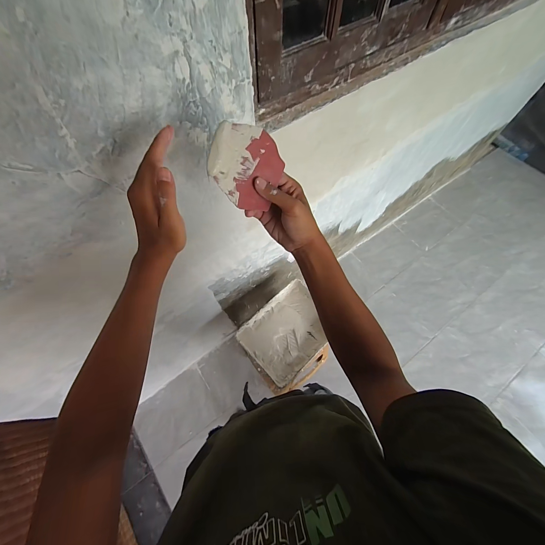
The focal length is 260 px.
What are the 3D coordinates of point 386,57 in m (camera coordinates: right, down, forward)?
(0.268, -0.506, 0.620)

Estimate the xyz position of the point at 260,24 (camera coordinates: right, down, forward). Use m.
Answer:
(-0.019, -0.384, 0.408)

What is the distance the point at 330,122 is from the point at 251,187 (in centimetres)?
41.5

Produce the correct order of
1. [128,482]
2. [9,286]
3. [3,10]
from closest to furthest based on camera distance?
[3,10] → [9,286] → [128,482]

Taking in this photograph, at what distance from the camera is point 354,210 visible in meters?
1.20

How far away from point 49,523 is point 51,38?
459 millimetres

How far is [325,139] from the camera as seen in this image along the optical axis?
67.4cm

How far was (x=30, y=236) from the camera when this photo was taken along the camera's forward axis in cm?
40.4

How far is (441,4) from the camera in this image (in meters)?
0.60

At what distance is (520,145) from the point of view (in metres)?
1.84

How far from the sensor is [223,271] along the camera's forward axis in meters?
0.89

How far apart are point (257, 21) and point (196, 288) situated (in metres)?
0.67

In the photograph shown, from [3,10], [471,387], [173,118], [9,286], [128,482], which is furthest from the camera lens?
[471,387]

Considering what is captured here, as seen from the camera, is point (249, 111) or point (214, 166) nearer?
point (214, 166)

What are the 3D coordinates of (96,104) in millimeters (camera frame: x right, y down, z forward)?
(-221, -212, 332)

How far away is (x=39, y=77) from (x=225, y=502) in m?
0.49

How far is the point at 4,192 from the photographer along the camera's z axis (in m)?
0.34

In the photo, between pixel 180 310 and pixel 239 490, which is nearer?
pixel 239 490

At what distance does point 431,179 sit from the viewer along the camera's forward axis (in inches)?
62.09

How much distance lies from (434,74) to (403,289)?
3.604ft

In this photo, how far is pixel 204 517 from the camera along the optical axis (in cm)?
26.6

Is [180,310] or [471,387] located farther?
[471,387]

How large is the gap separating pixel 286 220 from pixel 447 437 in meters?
0.29
